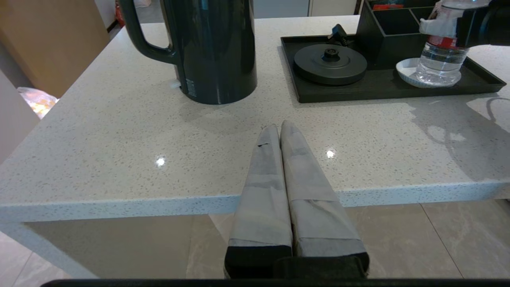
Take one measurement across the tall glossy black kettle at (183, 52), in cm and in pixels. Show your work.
Physical size ≈ 16.7 cm
Endpoints: (140, 52), (254, 52)
Size in pixels = 254 - 140 = 114 px
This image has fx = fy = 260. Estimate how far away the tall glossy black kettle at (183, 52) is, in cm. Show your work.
Distance = focal length × physical size / size in pixels = 260 × 16.7 / 114 = 38.1 cm
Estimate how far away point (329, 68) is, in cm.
47.4
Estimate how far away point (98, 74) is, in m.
0.529
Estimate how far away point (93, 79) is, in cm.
51.6
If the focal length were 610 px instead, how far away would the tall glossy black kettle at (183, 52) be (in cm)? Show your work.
Distance = focal length × physical size / size in pixels = 610 × 16.7 / 114 = 89.4 cm
